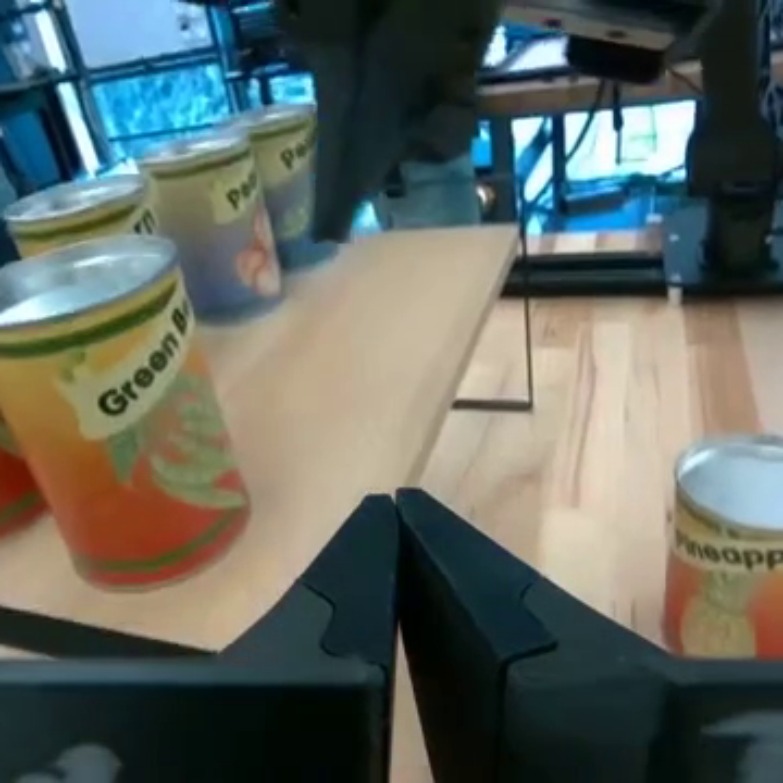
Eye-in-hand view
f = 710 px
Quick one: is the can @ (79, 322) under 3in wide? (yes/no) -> Yes
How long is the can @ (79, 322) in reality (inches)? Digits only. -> 4.4
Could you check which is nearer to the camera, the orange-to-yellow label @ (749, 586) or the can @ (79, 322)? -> can
